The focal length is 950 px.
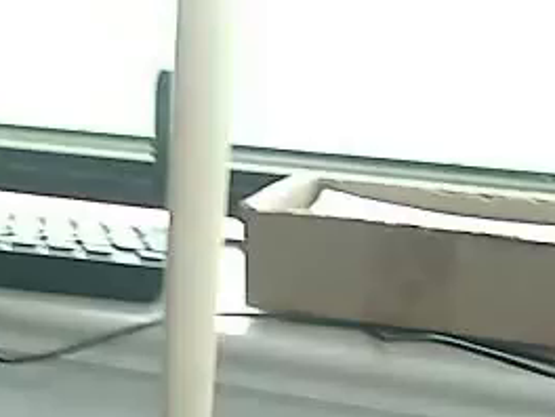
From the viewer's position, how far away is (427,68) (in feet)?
2.414

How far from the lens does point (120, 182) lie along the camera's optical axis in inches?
30.85

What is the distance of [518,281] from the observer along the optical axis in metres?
0.440

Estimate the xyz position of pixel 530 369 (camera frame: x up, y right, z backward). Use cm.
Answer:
(-7.4, 11.7, -43.7)

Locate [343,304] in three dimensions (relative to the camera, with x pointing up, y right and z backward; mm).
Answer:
(-47, 33, -467)

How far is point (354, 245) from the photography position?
46.0 cm

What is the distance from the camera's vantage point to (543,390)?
0.434m

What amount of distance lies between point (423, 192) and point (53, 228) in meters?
0.222

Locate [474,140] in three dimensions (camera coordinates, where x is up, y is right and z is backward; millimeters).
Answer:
(51, 149, -738)

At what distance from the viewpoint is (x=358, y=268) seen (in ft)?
1.514

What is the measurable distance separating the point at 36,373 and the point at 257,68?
1.114 ft

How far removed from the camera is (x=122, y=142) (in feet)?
2.634

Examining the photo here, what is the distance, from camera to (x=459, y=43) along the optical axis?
72.6 cm

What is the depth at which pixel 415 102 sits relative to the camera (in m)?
0.744

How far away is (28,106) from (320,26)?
26.6cm

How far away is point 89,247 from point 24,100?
36.4 cm
